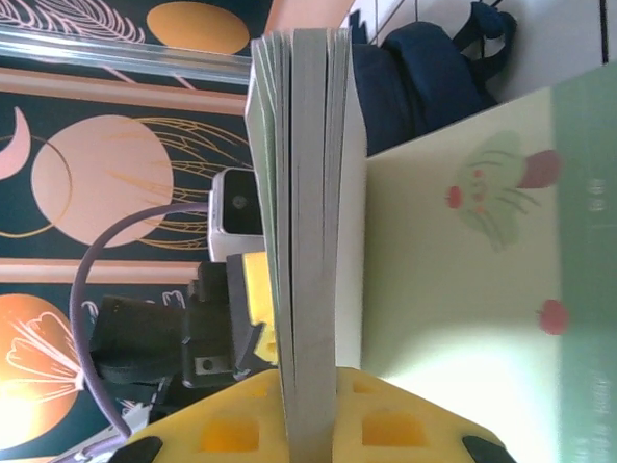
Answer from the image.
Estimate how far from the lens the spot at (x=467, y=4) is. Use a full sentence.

Seen from the camera, the spot at (x=467, y=4) lies at a depth of 35.6cm.

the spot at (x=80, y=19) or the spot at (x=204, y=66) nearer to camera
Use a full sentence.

In the depth comparison of the spot at (x=80, y=19) and the spot at (x=204, y=66), the closer one is the spot at (x=80, y=19).

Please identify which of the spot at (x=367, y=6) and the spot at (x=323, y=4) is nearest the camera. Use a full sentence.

Between the spot at (x=367, y=6) and the spot at (x=323, y=4), the one closer to the camera is the spot at (x=367, y=6).

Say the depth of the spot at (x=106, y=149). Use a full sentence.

The camera sees the spot at (x=106, y=149) at a depth of 78.3cm.

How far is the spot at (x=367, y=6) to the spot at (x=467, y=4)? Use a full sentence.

The distance of the spot at (x=367, y=6) from the spot at (x=467, y=4) is about 25.2cm.

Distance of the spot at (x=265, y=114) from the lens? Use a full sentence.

The depth of the spot at (x=265, y=114) is 6.6cm.

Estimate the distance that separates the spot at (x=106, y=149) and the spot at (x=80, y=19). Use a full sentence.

The estimated distance from the spot at (x=80, y=19) to the spot at (x=106, y=149) is 22.4cm.

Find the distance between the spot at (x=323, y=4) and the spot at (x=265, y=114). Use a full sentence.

The estimated distance from the spot at (x=265, y=114) to the spot at (x=323, y=4) is 69.2cm.

